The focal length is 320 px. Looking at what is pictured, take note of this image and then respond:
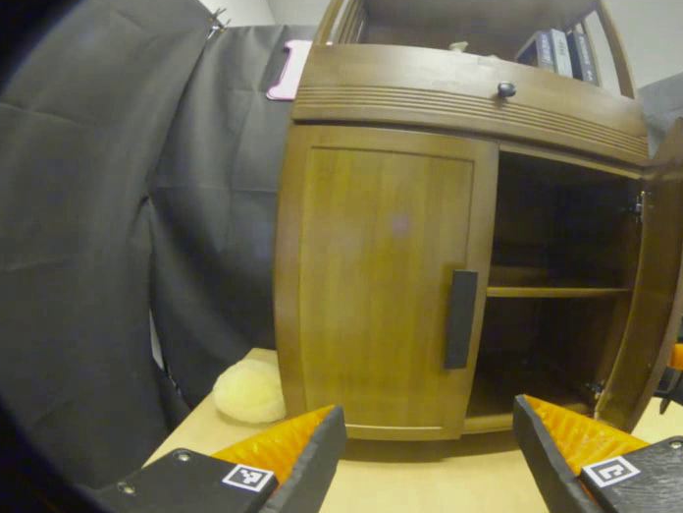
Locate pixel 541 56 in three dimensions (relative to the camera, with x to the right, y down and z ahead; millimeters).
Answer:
(405, -521, 459)

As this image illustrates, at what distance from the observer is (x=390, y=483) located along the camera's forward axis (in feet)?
1.341

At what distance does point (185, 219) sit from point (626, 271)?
1.222 m

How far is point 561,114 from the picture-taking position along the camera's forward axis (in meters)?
0.338

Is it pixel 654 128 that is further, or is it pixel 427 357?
pixel 654 128

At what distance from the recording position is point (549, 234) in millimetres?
695

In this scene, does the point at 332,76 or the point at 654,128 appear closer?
the point at 332,76

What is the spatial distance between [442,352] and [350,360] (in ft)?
0.427

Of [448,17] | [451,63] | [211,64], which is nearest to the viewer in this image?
[451,63]

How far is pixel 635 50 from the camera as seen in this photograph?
693mm

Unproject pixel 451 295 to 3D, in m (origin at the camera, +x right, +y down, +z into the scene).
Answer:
(0.134, 0.055, 0.364)

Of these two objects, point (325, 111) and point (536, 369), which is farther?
point (536, 369)

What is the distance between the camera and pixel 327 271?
1.330ft

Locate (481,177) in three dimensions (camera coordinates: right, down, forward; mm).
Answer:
(179, -120, 369)

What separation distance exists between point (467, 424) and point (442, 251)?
36.8 cm

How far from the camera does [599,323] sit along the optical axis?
0.429 meters

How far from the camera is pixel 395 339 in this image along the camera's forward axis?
41.3cm

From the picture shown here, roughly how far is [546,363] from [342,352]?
0.569 meters

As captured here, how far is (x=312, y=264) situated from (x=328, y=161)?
150 millimetres

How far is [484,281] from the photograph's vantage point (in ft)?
1.257

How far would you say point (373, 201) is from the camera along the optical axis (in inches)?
15.26

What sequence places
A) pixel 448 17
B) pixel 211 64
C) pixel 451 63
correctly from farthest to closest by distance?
pixel 211 64 > pixel 448 17 > pixel 451 63

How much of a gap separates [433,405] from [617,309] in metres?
0.370
